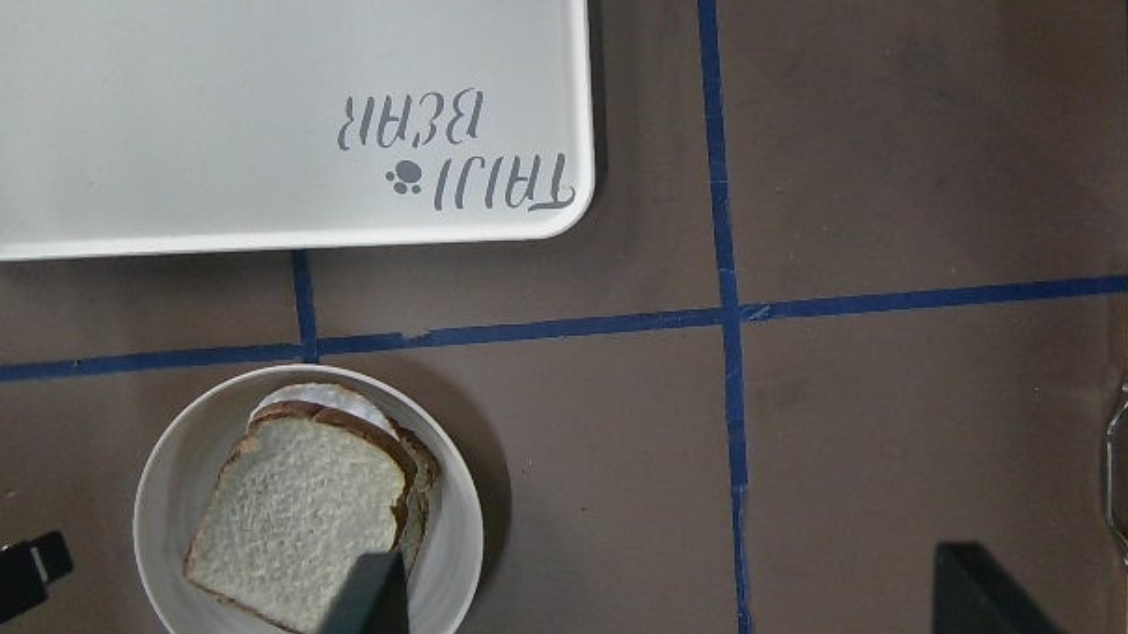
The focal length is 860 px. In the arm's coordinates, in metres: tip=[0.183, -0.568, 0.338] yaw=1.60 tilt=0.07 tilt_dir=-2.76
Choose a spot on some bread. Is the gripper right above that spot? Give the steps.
Bread: pixel (321, 487)
Spot straight below the gripper: (638, 338)
Offset right in the picture ≈ -0.173 m
Offset up in the picture ≈ -0.074 m
Picture right, in the arm's axes = (cos(yaw), sin(yaw)) = (cos(1.60), sin(1.60)) = (-0.029, 1.000)
Picture up, in the arm's axes = (-sin(yaw), cos(yaw)) = (-1.000, -0.029)
Move = offset right × picture right + offset up × picture up = -0.173 × (-0.029, 1.000) + (-0.074) × (-1.000, -0.029) = (0.079, -0.171) m
Target = tip + move = (0.183, -0.568) + (0.079, -0.171) = (0.262, -0.739) m
Distance to move = √(0.079² + (-0.171)²) = 0.188 m
Lined up (within 0.02 m)? 0.188 ≥ 0.02, so no
